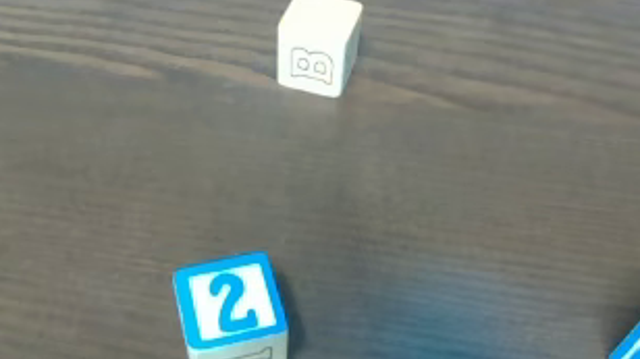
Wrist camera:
Input: How much distance separates the camera from the point at <80, 216> (centimeters)?
Output: Depth: 25.5 centimetres.
Input: The point at <599, 44> is how far from the camera (centimeters)?
Output: The camera is 34.3 centimetres from the point at <599, 44>.
Input: Measure how far the point at <80, 216> and the point at <111, 100> are from each other. Answer in centimeters.
Output: They're about 6.5 centimetres apart.
Input: Say the depth of the point at <111, 100>. Answer in centimeters.
Output: 29.8 centimetres, roughly.
Input: Find the depth of the point at <589, 32>. Answer in centimeters.
Output: It's roughly 34.9 centimetres from the lens.
Input: Let me check the distance from the point at <589, 32> to the point at <125, 121>. Answer in centimeters.
Output: About 23.0 centimetres.
Input: Compute the depth of the point at <233, 235> in camera coordinates. Answer in centimeters.
Output: Approximately 25.4 centimetres.
Input: distance from the point at <599, 44> to the point at <281, 169> (centimeters)?
Output: Roughly 17.7 centimetres.
